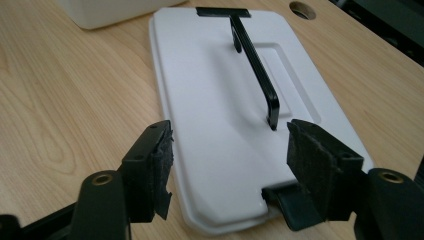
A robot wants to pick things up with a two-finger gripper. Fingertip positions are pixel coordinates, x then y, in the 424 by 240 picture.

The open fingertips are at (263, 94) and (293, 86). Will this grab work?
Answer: No

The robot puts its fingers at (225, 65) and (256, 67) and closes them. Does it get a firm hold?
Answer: Yes

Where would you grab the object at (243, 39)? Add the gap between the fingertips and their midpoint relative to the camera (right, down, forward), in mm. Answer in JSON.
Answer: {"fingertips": [[213, 65], [272, 80]], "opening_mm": 59, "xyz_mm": [31, -45, 209]}

